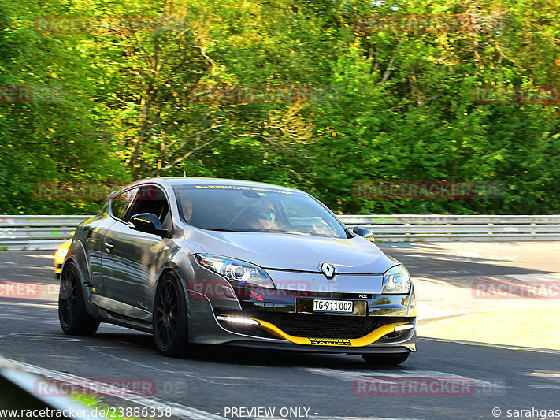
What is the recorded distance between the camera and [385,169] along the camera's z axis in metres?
69.2

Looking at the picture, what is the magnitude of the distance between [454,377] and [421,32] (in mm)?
62052

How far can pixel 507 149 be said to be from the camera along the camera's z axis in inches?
2975

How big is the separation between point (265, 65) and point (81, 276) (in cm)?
4894

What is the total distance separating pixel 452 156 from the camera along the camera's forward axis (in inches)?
2856

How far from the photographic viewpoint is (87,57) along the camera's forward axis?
60614mm

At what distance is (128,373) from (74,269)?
6.46 metres

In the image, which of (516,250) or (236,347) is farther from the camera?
(516,250)

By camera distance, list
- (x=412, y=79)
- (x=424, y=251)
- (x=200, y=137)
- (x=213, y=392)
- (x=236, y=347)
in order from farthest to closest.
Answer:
(x=412, y=79), (x=200, y=137), (x=424, y=251), (x=236, y=347), (x=213, y=392)

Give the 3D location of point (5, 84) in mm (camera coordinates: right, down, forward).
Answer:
(-7776, -3553, 52916)

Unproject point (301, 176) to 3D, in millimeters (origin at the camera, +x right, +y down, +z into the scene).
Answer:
(747, -1163, 65632)

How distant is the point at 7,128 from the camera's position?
5376 centimetres

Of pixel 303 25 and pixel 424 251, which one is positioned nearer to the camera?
pixel 424 251

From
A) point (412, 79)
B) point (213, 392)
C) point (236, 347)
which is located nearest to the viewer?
point (213, 392)

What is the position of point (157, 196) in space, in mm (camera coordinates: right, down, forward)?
(-1168, -127, 17742)

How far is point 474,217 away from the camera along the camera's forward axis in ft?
206

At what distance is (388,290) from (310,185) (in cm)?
5114

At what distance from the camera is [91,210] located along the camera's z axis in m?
57.7

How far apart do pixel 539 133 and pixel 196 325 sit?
63.3m

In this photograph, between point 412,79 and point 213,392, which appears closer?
point 213,392

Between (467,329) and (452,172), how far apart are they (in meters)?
44.9

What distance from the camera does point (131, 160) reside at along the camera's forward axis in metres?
62.5

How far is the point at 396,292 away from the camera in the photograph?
15538 millimetres
